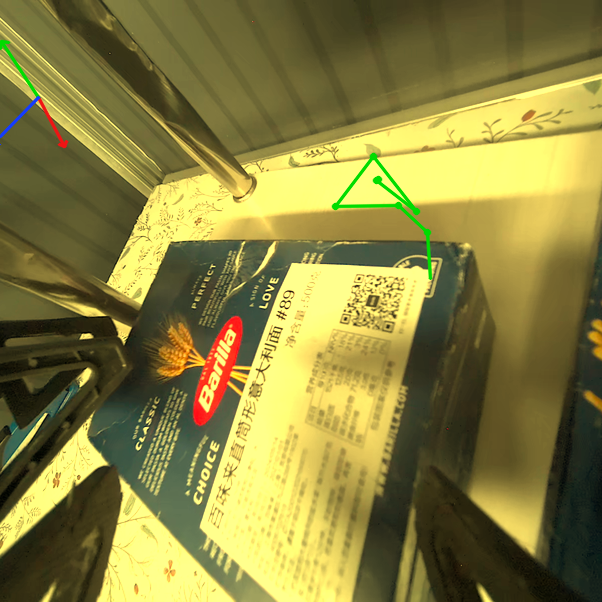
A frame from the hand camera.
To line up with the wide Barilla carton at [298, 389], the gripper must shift right.
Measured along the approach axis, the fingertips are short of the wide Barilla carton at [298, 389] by 4.2 cm.
